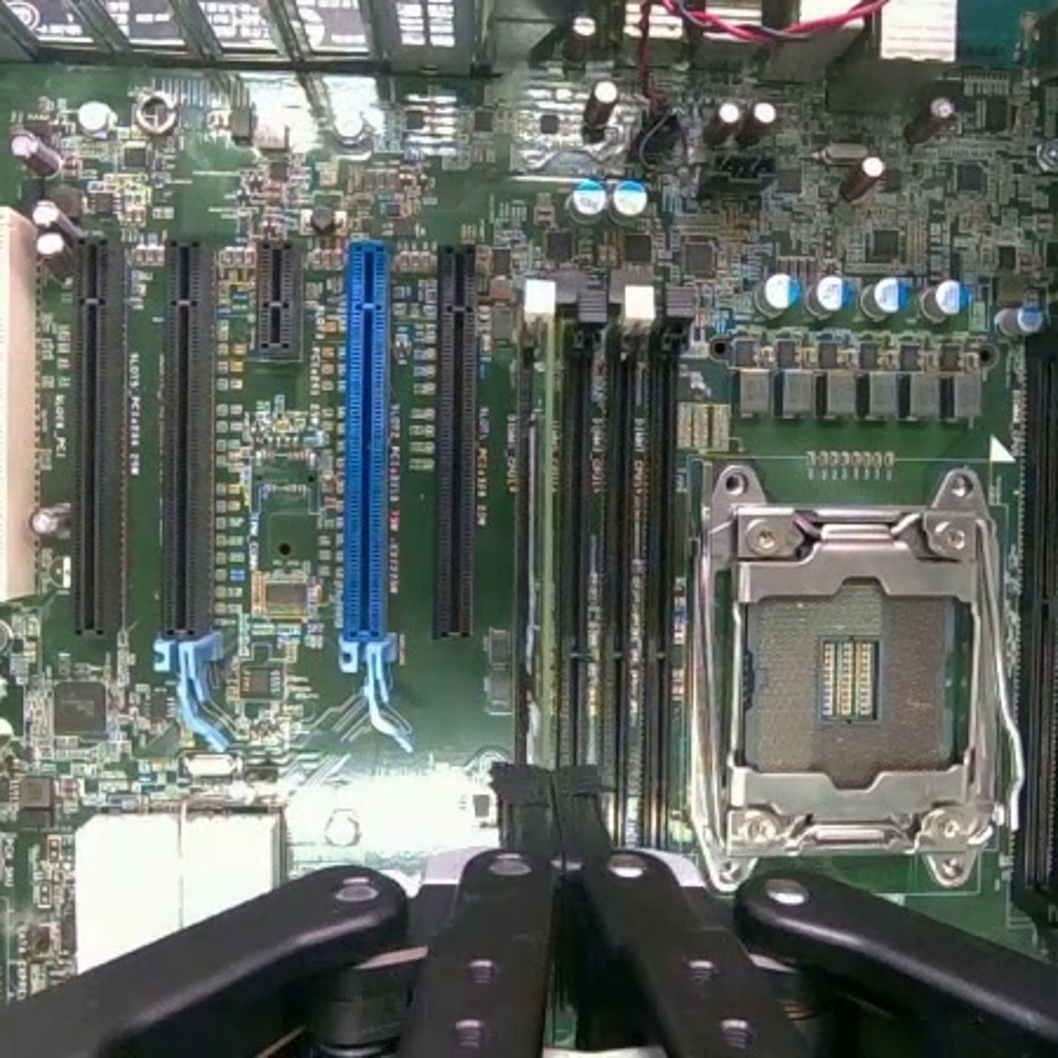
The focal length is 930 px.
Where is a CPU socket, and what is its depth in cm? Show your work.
Location: (854, 730)
Edge pixels: (855, 509), (855, 852)
Size in the image = 852 - 509 = 343 px
Real size ≈ 8.3 cm
Distance = focal length · real size / size in the image = 930 · 8.3 / 343 = 22.5 cm
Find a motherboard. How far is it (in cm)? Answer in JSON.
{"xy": [400, 436], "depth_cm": 21.8}
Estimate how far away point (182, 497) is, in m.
0.21
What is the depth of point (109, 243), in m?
0.20
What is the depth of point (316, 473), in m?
0.22
